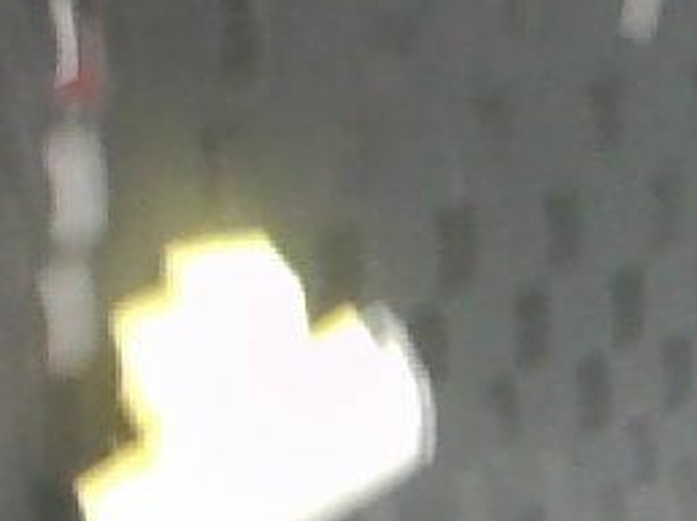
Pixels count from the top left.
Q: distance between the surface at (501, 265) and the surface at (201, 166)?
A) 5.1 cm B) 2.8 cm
A)

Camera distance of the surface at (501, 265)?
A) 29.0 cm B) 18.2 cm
B)

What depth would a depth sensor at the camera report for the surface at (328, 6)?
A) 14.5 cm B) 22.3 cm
A)

